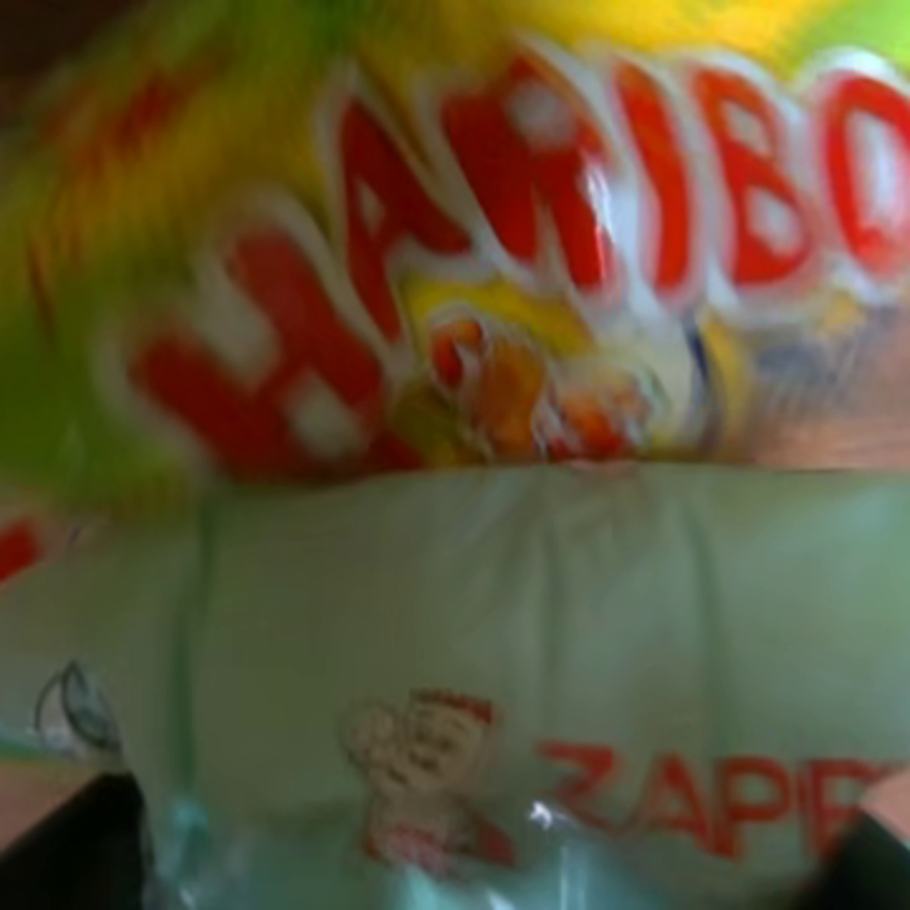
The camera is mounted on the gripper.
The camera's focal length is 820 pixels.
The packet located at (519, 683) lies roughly 0.9 inches from the fingertips.
